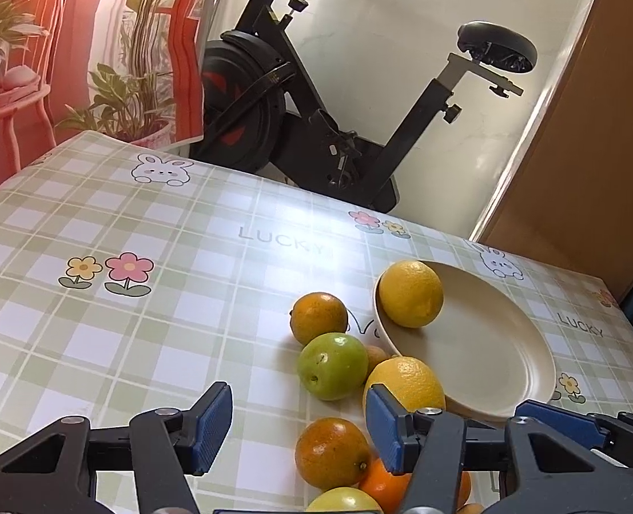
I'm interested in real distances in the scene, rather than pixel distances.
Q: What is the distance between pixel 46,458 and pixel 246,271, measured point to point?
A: roughly 29.9 cm
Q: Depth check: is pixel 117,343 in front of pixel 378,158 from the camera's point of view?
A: yes
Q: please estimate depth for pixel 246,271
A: roughly 36.9 cm
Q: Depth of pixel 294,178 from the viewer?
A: roughly 128.0 cm
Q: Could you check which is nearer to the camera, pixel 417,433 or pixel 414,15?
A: pixel 417,433
